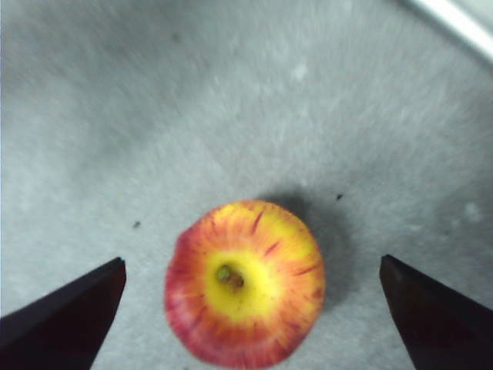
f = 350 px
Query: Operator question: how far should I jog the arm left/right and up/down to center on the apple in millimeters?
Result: Left 4 mm / down 16 mm.
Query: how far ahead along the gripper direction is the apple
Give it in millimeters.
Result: 11 mm.
